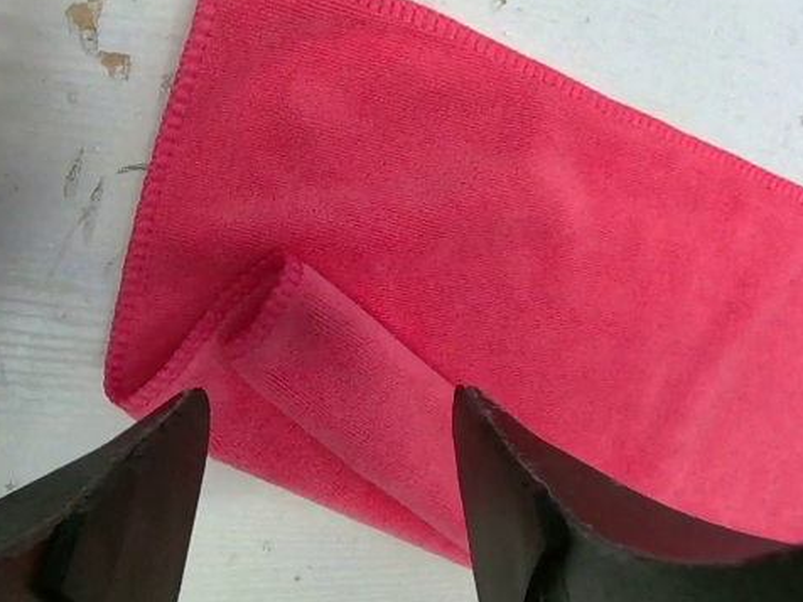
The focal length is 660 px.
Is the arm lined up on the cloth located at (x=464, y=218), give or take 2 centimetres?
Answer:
no
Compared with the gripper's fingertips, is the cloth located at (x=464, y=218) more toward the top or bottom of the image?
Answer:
The cloth located at (x=464, y=218) is closer to the top edge than the gripper's fingertips.
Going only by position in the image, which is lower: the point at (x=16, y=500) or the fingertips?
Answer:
In the image, the point at (x=16, y=500) appears lower than the fingertips.
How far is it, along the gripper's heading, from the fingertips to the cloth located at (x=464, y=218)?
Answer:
The along-axis distance from the fingertips to the cloth located at (x=464, y=218) works out to 79 millimetres.
